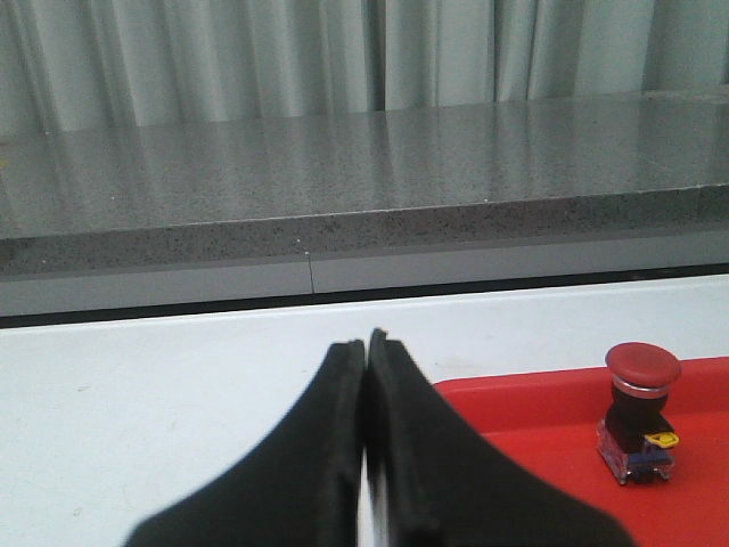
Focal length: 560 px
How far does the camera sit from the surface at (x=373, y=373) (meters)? 0.108 m
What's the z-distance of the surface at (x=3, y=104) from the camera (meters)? 1.058 m
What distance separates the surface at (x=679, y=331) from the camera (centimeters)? 47.7 cm
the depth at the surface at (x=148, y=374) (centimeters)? 48.3 cm
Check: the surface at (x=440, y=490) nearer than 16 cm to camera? yep
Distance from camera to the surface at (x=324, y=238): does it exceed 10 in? yep
